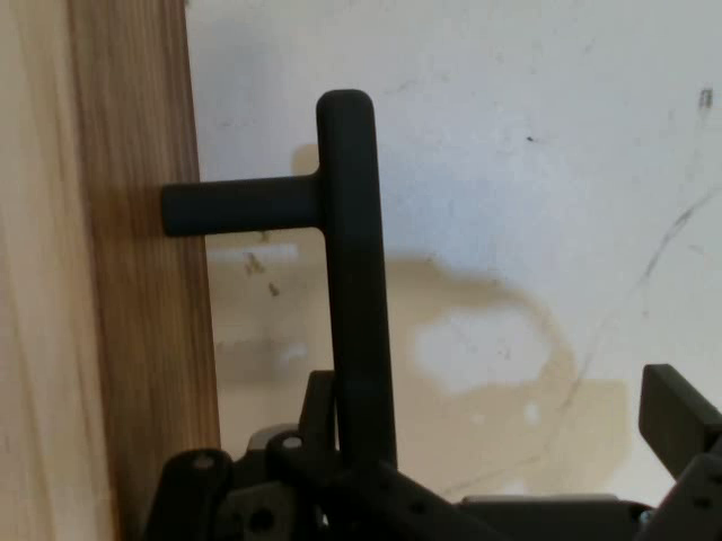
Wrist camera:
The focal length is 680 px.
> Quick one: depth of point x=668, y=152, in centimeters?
Around 24.4 cm
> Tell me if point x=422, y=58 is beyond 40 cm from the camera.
No
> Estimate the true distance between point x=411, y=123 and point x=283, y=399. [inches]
Around 4.3 in
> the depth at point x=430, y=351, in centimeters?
Around 24.8 cm
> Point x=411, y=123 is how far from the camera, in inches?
Around 9.6 in
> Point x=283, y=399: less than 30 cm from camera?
Yes
